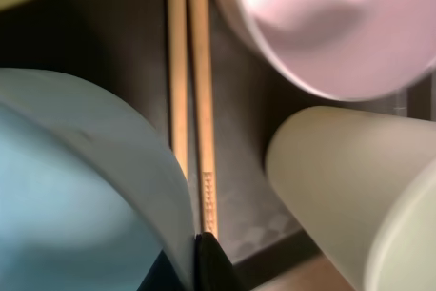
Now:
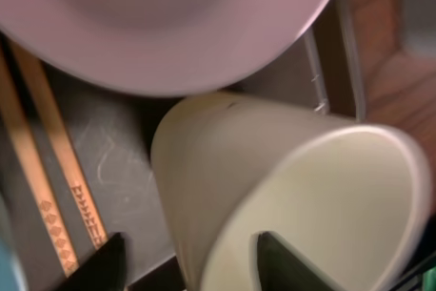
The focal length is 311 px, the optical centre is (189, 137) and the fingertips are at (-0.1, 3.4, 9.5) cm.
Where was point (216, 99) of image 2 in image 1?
[343, 110]
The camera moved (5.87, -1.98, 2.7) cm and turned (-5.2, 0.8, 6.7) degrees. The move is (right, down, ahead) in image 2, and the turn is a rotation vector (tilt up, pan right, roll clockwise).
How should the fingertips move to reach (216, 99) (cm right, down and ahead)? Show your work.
In image 1: (343, 110)
Lens distortion: small
Corrected for the turn = (343, 110) rotated by (5.2, -0.8, -6.7) degrees = (334, 64)
Shift in x = 334 - 216 = 118 px
Pixels from centre = 334 - 189 = 145 px
Depth = (focal length * move right - pixels from centre * move ahead) / shift = (311 * 5.87 - 145 * 2.7) / 118 = (1825.57 - 391.5) / 118 = 1434.07 / 118 = 12.2 cm
Right of the camera = (x - centre x) * depth / focal length = (216 - 189) * 12.2 / 311 = 1.1 cm
Down from the camera = (y - centre y) * depth / focal length = (99 - 137) * 12.2 / 311 = -1.5 cm
From the fingertips = (right, down, depth) - fingertips = (1.1, -1.5, 12.2) - (-0.1, 3.4, 9.5) = (1.2, -4.9, 2.7) cm
Would closing now pinch that exact spot? no
